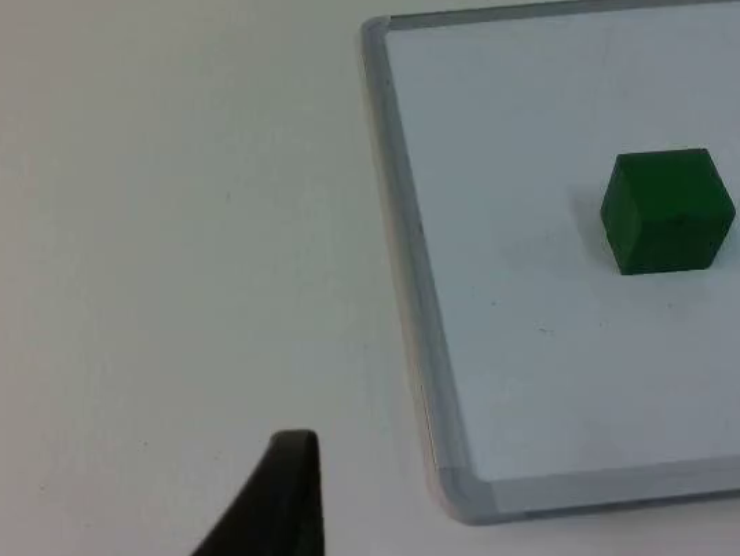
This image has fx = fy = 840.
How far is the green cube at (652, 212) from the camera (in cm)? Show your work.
Real span ≈ 7.1 cm
Edge pixels: (601, 216), (733, 206)
Span in pixels = √((733 - 601)² + (216 - 206)²) = 132 px
Distance from the camera = focal length · real span / span in pixels = 840 · 7.1 / 132 = 45.2 cm
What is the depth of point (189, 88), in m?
0.59
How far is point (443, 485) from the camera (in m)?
0.40
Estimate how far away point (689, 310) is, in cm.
46.0
